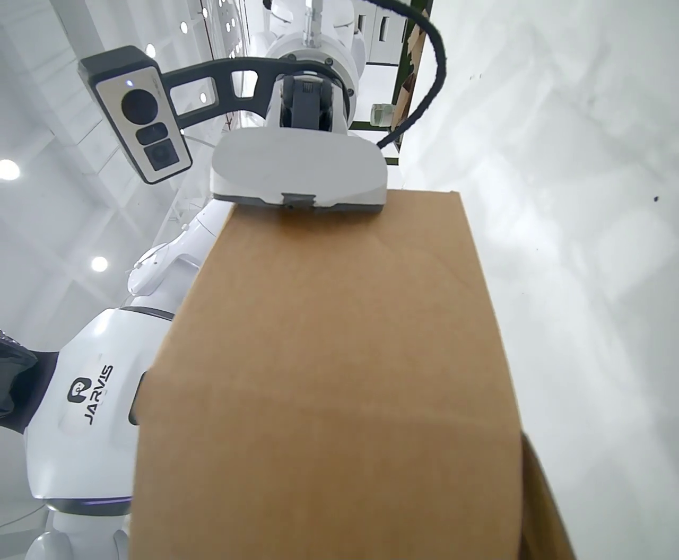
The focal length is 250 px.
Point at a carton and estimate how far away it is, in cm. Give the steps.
Location: (329, 372)
Endpoints: (145, 375), (510, 375)
Span in pixels = 510 - 145 = 365 px
True span ≈ 8.0 cm
Depth = focal length * true span / span in pixels = 250 * 8.0 / 365 = 5.5 cm
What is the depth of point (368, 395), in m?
0.052
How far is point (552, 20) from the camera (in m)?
0.179
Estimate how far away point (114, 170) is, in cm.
350.1
